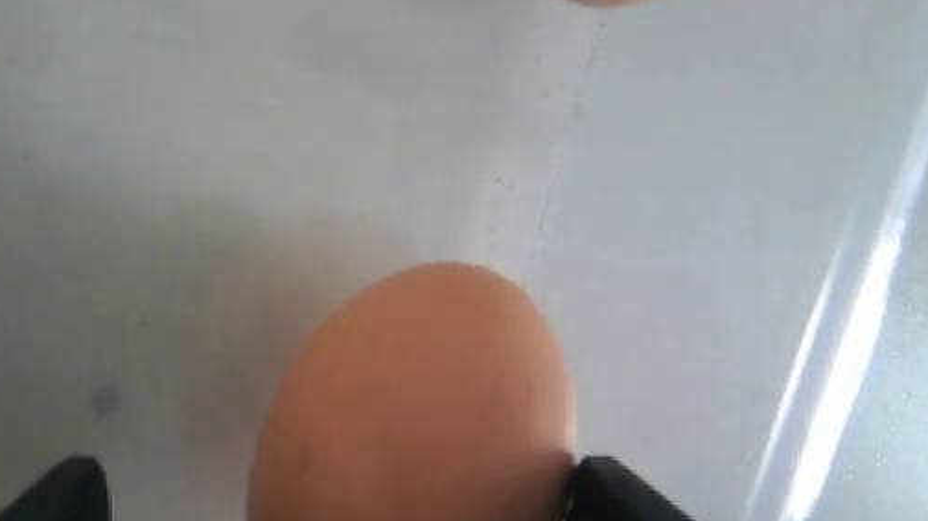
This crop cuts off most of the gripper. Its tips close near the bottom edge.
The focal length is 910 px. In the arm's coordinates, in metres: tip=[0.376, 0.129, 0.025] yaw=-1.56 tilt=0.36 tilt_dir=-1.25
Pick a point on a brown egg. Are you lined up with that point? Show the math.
Brown egg: at (413, 461)
Where the gripper would land: (349, 518)
Gap right in the image ≈ 0.003 m
Gap up in the image ≈ 0.014 m
Image right, in the arm's axes = (cos(yaw), sin(yaw)) = (cos(-1.56), sin(-1.56)) = (0.011, -1.000)
Image up, in the arm's axes = (-sin(yaw), cos(yaw)) = (1.000, 0.011)
Move = gap right × image right + gap up × image up = 0.003 × (0.011, -1.000) + 0.014 × (1.000, 0.011) = (0.014, -0.003) m
New position = tip + move = (0.376, 0.129) + (0.014, -0.003) = (0.390, 0.126) m
Distance to move = √(0.014² + (-0.003)²) = 0.014 m
Lined up (within 0.02 m)? 0.014 < 0.02, so yes
